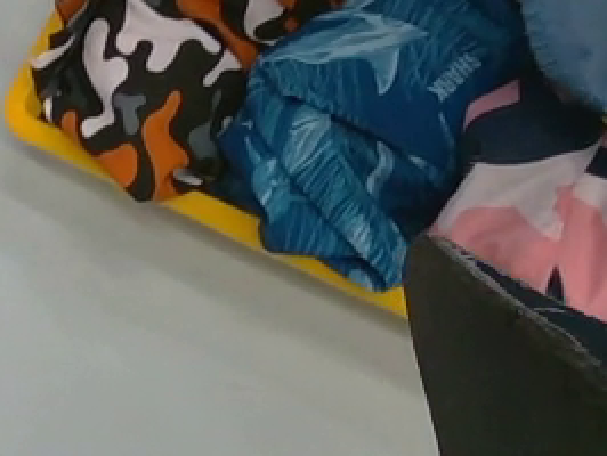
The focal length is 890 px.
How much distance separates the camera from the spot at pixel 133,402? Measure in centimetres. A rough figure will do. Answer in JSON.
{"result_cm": 45}
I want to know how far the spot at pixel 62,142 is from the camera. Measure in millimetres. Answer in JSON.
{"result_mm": 406}
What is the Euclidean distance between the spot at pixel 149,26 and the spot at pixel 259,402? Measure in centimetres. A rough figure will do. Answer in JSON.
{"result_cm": 19}
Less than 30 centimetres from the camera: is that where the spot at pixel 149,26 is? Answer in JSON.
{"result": false}
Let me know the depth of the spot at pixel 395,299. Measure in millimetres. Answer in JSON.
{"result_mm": 385}
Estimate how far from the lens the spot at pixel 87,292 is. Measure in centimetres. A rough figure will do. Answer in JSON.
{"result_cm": 46}
